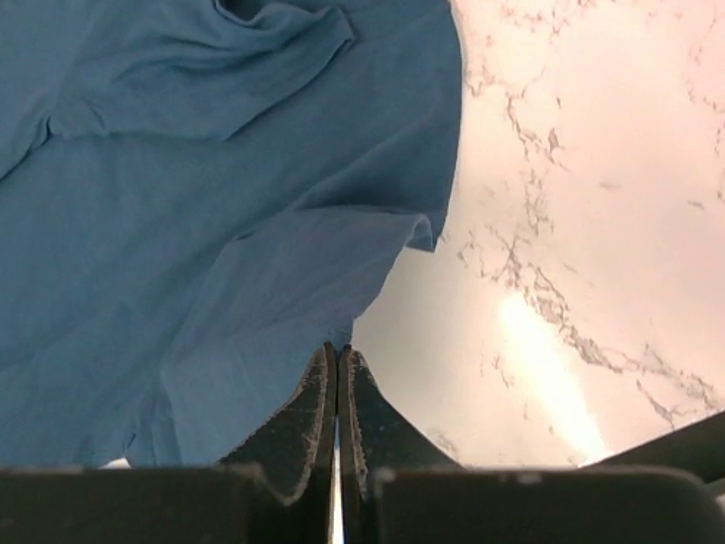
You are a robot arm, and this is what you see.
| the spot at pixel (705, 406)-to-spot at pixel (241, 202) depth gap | 5 cm |
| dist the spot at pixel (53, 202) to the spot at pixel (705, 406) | 42 cm |
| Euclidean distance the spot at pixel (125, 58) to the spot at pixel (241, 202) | 13 cm |
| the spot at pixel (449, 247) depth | 34 cm |
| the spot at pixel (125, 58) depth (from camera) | 38 cm |
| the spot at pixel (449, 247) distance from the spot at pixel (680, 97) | 15 cm |
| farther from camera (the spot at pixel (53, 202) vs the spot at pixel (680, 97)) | The spot at pixel (53, 202) |
